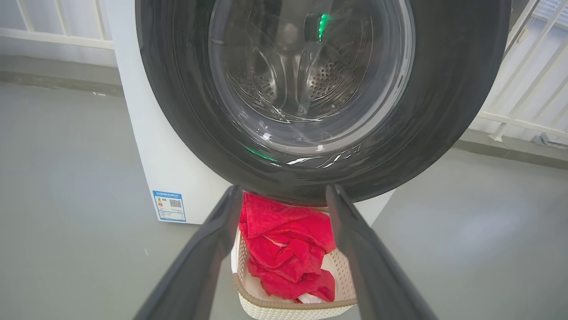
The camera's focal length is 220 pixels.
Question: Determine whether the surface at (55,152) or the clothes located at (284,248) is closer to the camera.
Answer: clothes located at (284,248)

